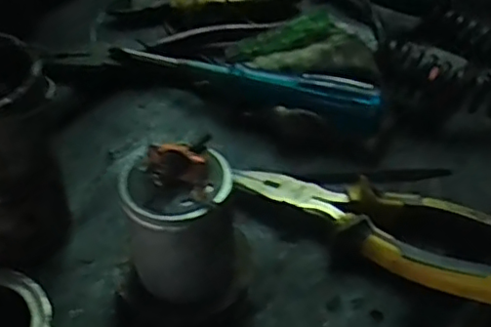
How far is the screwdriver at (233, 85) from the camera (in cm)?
40.0
